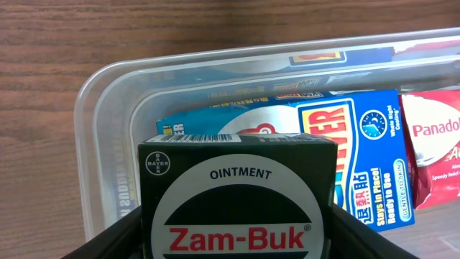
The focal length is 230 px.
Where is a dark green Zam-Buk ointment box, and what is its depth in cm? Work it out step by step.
Position in the image: (237, 194)
Edge pixels: (141, 196), (333, 196)
Size in the image = 333 - 141 = 192 px
True size ≈ 6.0 cm
Distance from the camera = focal length * true size / size in the image = 230 * 6.0 / 192 = 7.2 cm
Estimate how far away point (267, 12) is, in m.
0.19
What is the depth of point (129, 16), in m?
0.18
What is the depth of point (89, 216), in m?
0.17
